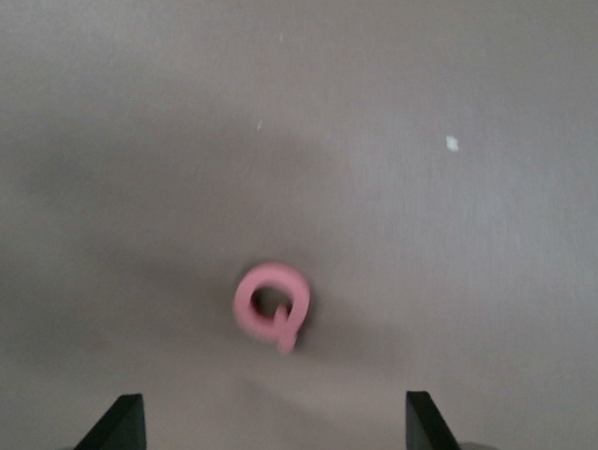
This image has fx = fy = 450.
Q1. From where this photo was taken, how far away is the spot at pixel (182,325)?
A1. ~20 centimetres

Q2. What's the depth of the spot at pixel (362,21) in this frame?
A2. ~18 centimetres

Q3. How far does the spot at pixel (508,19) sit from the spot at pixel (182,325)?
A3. ~19 centimetres

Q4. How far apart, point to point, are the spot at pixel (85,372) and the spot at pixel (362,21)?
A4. ~20 centimetres

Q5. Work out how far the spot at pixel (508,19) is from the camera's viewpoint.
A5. ~18 centimetres

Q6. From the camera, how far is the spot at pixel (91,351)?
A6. ~20 centimetres

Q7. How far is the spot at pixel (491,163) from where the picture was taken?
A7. ~19 centimetres

